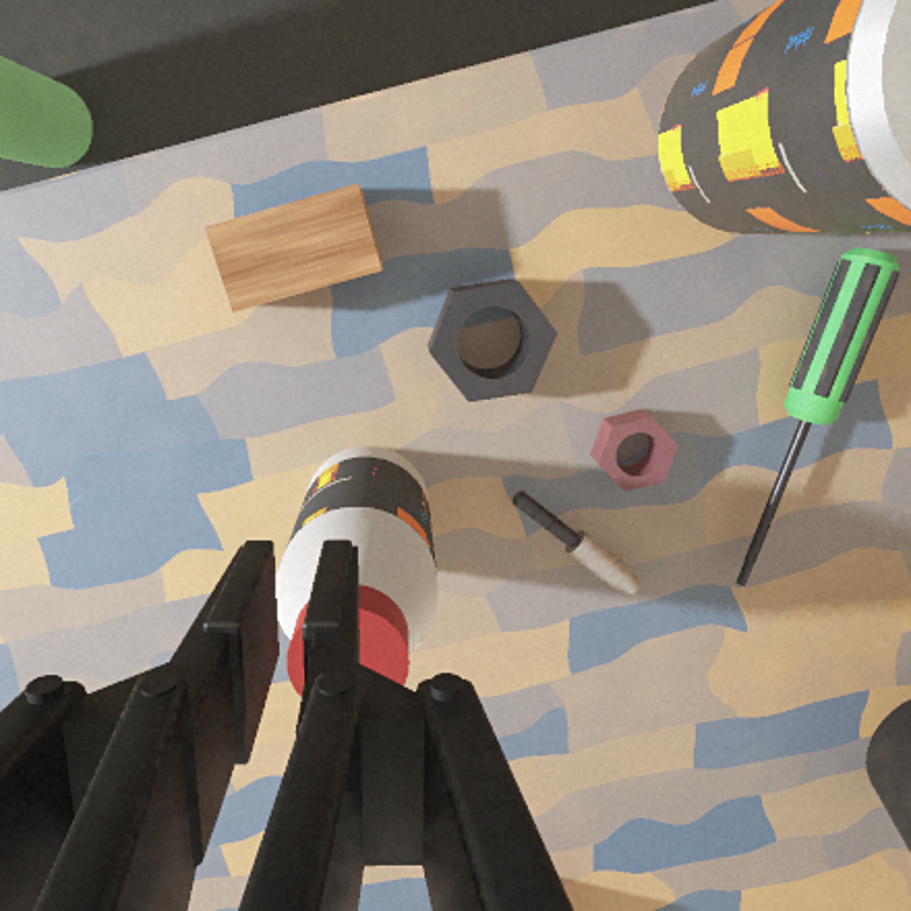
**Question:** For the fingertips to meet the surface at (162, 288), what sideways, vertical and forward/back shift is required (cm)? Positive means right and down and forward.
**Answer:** [-6.5, -5.2, 13.7]

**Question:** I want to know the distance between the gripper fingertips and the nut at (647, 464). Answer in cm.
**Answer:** 17.2

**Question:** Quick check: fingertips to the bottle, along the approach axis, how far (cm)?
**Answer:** 4.8

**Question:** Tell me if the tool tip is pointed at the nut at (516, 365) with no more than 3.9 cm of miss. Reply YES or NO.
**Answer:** NO

